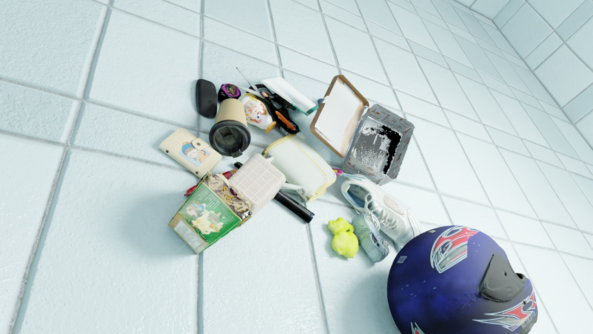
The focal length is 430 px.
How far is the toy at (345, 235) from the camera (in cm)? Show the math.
Edges: (339, 217), (348, 258)
True size parallel to the image plane ≈ 9.4 cm
Size in the image = √((348 − 339)² + (258 − 217)²) = 42 px
Depth = focal length × true size ÷ size in the image = 430 × 9.4 ÷ 42 = 96.2 cm
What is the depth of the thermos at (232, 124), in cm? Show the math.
Edges: (229, 98), (229, 156)
True size parallel to the image plane ≈ 13.3 cm
Size in the image = 156 − 98 = 58 px
Depth = focal length × true size ÷ size in the image = 430 × 13.3 ÷ 58 = 98.6 cm
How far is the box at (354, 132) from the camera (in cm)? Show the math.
Edges: (319, 106), (401, 164)
True size parallel to the image plane ≈ 25.7 cm
Size in the image = √((401 − 319)² + (164 − 106)²) = 100 px
Depth = focal length × true size ÷ size in the image = 430 × 25.7 ÷ 100 = 110.5 cm
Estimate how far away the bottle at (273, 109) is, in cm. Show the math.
Edges: (256, 85), (299, 133)
True size parallel to the image plane ≈ 17.0 cm
Size in the image = √((299 − 256)² + (133 − 85)²) = 64 px
Depth = focal length × true size ÷ size in the image = 430 × 17.0 ÷ 64 = 114.2 cm
